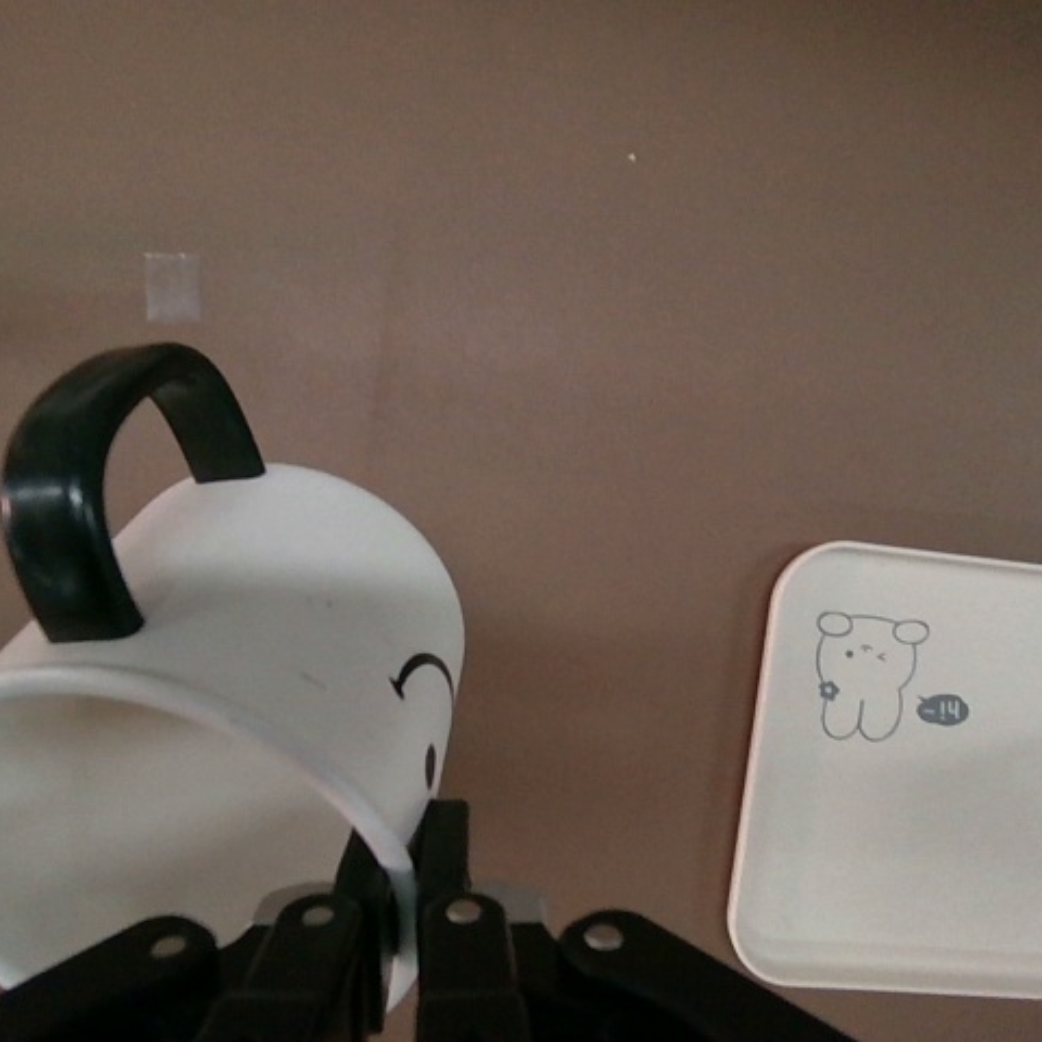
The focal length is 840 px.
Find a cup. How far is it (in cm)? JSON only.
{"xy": [222, 695], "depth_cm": 11.4}
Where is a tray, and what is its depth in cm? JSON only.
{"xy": [954, 717], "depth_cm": 41.9}
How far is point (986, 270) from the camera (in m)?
0.41
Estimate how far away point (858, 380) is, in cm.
40.6
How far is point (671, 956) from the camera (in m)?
0.10
